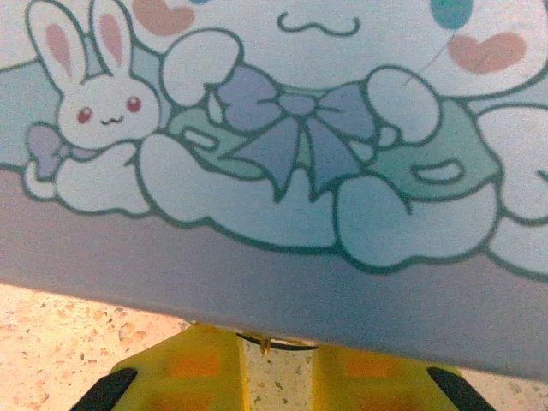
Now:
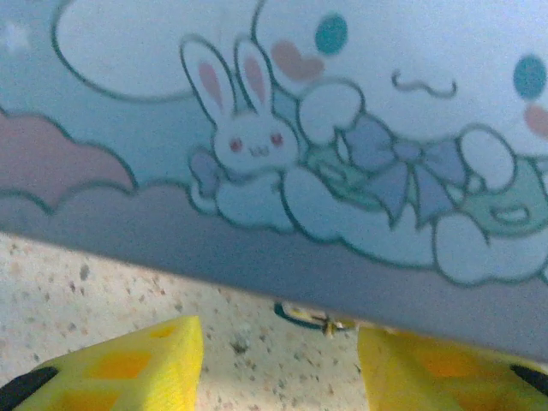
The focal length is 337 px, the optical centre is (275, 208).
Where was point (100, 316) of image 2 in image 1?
out of view
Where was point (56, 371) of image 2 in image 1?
on the gripper
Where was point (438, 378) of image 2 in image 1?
on the gripper
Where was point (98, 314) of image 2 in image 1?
out of view
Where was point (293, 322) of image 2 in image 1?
out of view
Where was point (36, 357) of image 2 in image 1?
out of view
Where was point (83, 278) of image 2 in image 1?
out of view
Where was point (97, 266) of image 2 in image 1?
out of view
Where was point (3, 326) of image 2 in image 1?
out of view
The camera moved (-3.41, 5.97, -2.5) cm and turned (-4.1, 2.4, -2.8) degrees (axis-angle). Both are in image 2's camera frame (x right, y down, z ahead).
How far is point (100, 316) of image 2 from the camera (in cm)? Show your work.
Match in image 1: out of view, so can't triangulate
Depth by eye ≈ 12.2 cm
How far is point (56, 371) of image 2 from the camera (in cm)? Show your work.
Match in image 1: it moves with the camera, so can't triangulate
Depth by eye ≈ 6.3 cm
